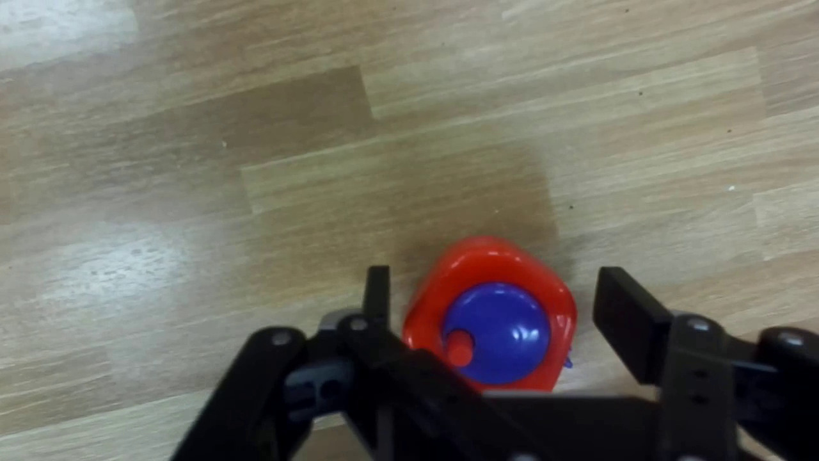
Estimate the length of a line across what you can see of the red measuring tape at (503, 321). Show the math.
Physical size: about 5.5 cm
Edge pixels: (428, 274), (566, 361)
Apparent size = sqrt((566 - 428)^2 + (361 - 274)^2) = 163 px
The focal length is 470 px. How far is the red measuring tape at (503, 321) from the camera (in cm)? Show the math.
Distance from the camera = focal length * physical size / apparent size = 470 * 5.5 / 163 = 15.9 cm
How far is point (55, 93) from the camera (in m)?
0.168
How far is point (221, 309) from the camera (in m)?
0.181
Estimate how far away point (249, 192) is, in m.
0.175
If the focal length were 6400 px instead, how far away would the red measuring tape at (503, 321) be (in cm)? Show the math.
Distance from the camera = focal length * physical size / apparent size = 6400 * 5.5 / 163 = 216.0 cm
